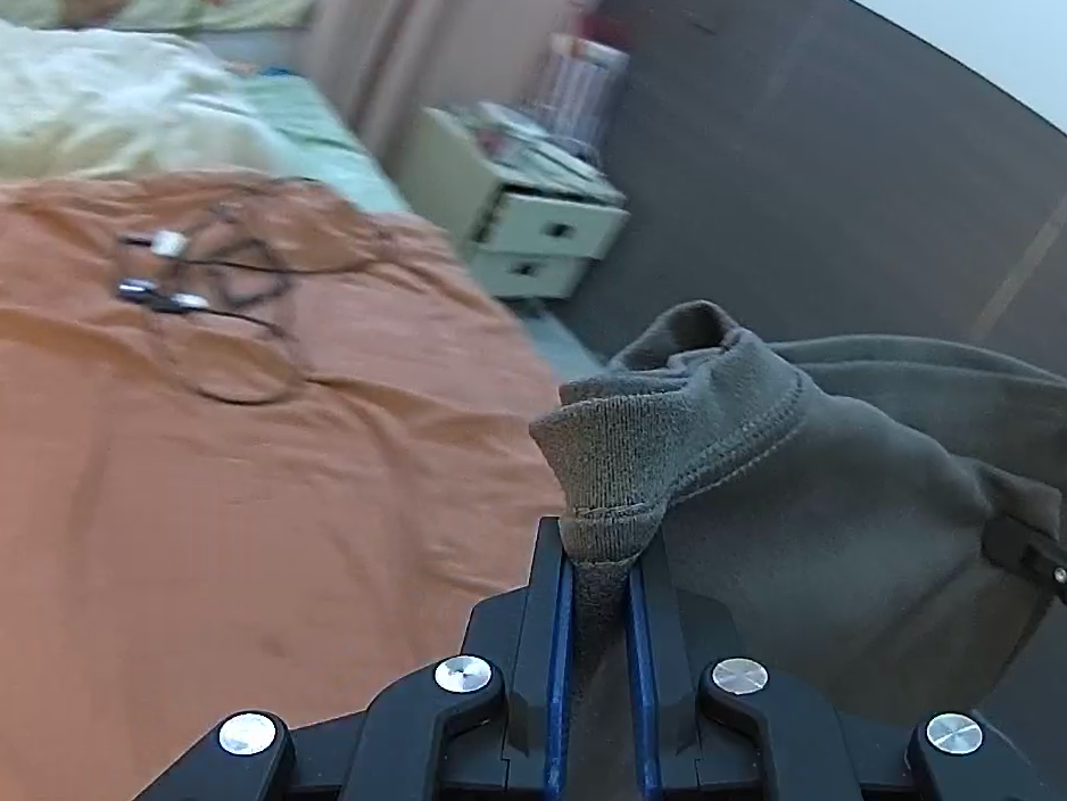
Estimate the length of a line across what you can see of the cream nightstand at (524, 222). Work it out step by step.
True size ~ 57.1 cm
Opposite edges: (400, 164), (598, 257)
Size in pixels = sqrt((598 - 400)**2 + (257 - 164)**2) = 219 px
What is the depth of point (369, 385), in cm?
74.9
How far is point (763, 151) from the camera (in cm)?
158.1
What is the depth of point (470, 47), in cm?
163.0
